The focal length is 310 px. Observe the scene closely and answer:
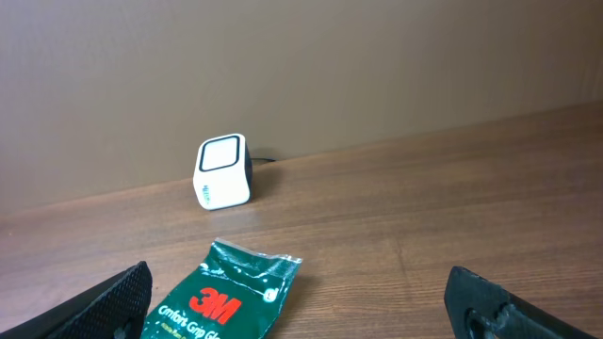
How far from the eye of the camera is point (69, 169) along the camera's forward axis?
68.0 centimetres

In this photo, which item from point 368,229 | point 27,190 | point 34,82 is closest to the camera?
point 368,229

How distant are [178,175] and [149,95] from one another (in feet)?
0.59

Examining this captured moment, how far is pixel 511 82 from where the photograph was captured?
21.64 inches

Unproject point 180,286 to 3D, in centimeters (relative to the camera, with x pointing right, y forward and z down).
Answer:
(-13.5, 34.6, 13.5)

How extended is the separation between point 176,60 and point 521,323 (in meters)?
0.61

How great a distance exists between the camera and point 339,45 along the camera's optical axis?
0.53 m

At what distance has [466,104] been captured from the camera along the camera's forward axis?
573 millimetres

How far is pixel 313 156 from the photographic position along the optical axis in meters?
0.62

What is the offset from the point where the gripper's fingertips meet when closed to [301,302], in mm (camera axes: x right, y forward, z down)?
(3, 215, 102)

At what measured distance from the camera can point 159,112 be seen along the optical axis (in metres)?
0.61

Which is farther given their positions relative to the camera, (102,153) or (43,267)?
(102,153)

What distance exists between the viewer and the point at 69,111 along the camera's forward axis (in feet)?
2.02

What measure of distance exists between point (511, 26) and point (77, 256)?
806 millimetres

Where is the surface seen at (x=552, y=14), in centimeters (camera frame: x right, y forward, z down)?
(41.6, 49.7, -25.2)

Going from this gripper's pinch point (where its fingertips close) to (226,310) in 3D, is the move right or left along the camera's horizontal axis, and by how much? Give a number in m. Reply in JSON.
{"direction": "left", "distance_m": 0.072}

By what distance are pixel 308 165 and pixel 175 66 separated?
308 millimetres

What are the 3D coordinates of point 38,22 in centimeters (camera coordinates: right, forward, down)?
(-46.2, 53.8, -26.0)

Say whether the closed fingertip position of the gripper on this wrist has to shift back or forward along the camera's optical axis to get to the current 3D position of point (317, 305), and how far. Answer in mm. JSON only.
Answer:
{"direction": "forward", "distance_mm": 208}

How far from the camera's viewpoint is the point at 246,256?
0.36m

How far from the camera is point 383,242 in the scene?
1.183 feet

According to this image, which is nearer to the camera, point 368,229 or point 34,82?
point 368,229

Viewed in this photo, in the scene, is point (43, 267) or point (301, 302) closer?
point (301, 302)

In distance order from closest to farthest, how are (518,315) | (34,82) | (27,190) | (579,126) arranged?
(518,315), (579,126), (34,82), (27,190)

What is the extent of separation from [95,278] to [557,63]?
81.9 cm

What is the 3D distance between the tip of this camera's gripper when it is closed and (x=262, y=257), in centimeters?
26.5

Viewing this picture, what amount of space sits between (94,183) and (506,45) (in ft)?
2.88
